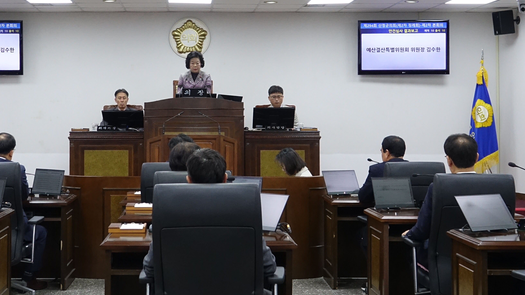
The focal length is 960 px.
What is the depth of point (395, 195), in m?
7.08
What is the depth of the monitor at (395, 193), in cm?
710.2
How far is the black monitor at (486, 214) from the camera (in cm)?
596.3
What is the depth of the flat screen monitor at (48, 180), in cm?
839.3
